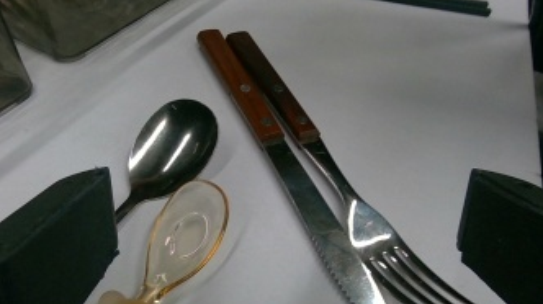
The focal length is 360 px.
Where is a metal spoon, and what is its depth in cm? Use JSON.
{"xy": [175, 139], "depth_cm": 16.2}
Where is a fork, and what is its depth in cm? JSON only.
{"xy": [378, 237], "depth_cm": 15.4}
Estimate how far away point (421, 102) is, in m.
0.225
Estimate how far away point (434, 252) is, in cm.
15.6
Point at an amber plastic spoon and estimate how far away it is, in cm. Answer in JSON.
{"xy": [182, 234], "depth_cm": 14.7}
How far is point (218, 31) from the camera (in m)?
0.228
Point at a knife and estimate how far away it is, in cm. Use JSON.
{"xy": [293, 182], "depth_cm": 16.6}
